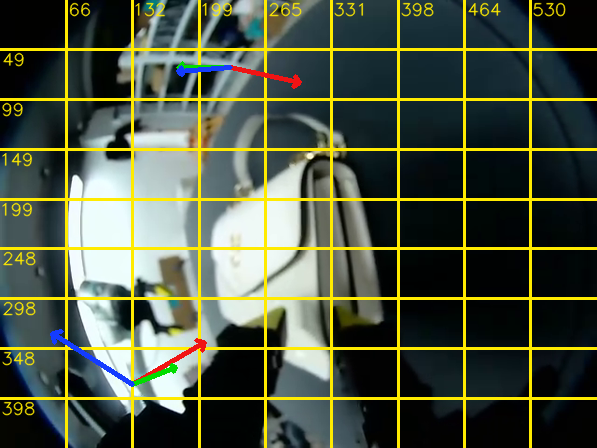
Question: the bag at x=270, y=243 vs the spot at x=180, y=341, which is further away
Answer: the spot at x=180, y=341

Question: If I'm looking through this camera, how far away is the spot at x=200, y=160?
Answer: 2724mm

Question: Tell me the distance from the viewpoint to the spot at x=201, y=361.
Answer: 2185mm

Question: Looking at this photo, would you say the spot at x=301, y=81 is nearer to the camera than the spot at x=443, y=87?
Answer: no

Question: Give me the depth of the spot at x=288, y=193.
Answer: 121mm

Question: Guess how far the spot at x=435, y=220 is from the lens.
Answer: 98mm

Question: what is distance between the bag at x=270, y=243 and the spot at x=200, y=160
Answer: 3305mm

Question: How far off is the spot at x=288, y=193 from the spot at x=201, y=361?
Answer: 3224mm

